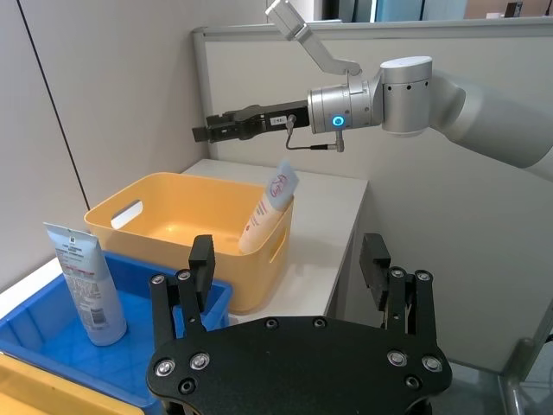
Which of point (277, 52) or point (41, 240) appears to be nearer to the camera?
point (41, 240)

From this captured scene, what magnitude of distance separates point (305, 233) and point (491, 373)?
0.957 meters

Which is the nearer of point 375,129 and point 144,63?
point 144,63

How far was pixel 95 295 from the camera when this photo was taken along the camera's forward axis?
0.393m

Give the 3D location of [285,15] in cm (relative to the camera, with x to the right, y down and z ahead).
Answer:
(1.1, -21.1, 36.9)

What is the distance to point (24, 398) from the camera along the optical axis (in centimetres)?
36.0

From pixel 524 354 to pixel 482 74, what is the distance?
0.835 meters

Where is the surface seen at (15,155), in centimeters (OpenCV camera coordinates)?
(-38.0, -7.7, 48.9)

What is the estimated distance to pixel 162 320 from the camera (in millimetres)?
145

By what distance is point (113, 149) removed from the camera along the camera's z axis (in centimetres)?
66.4

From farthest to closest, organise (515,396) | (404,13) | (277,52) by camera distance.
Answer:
(404,13)
(515,396)
(277,52)

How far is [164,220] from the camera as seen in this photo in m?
0.637

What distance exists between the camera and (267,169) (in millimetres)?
952

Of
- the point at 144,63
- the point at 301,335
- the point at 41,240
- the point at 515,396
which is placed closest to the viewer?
the point at 301,335

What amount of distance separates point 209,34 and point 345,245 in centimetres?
62.0

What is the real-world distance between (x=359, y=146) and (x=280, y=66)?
0.916 feet

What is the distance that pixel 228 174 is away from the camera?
916 millimetres

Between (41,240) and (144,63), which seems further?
(144,63)

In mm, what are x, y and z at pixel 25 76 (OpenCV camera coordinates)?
(-361, -190, 485)

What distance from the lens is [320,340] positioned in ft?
0.416

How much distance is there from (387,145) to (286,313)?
535 mm

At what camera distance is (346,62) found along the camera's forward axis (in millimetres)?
391

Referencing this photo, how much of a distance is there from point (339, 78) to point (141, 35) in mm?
443
